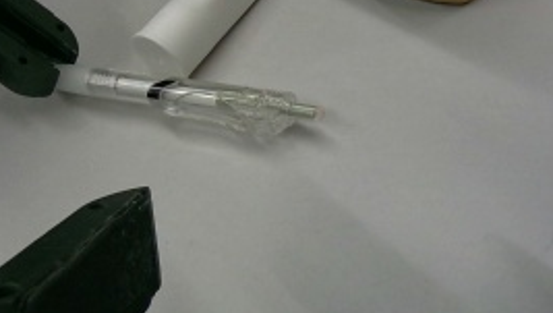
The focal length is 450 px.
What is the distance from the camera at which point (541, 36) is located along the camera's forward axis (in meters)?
0.150

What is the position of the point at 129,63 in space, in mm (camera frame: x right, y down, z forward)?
(-64, -41, 210)

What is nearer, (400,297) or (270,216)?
(400,297)

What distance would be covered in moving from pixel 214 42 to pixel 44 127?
0.081 meters

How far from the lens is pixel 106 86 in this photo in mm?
186

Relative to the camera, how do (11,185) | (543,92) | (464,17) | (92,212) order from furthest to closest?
(11,185) → (464,17) → (543,92) → (92,212)

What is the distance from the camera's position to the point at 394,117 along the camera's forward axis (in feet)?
0.494

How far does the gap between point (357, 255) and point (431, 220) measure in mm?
24

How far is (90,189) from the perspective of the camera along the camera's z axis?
0.174 meters

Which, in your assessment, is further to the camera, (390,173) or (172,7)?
(172,7)

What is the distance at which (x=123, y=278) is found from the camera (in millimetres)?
78

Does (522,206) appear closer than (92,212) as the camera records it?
No

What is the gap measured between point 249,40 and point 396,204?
0.100m

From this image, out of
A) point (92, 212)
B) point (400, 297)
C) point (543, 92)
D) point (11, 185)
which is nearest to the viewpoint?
point (92, 212)

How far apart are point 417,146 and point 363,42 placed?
5.4 centimetres

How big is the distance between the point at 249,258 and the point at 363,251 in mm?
35

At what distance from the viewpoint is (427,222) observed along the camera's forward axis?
12.6 cm

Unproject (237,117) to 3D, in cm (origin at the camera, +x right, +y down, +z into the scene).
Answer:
(-1.3, -1.4, 16.4)

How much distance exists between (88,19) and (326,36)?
0.423ft

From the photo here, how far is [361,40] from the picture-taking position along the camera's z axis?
175 mm

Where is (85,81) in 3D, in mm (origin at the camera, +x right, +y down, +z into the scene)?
(-75, -29, 190)

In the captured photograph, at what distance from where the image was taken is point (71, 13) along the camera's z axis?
248 mm

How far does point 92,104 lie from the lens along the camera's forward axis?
201 millimetres
